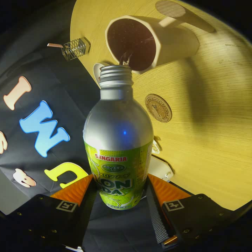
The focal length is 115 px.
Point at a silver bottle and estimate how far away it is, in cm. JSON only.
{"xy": [118, 133], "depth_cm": 8.0}
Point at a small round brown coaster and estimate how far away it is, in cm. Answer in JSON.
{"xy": [158, 107], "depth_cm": 31.7}
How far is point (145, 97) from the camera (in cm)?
33.2
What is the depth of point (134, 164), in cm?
9.1
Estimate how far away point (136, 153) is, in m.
0.09
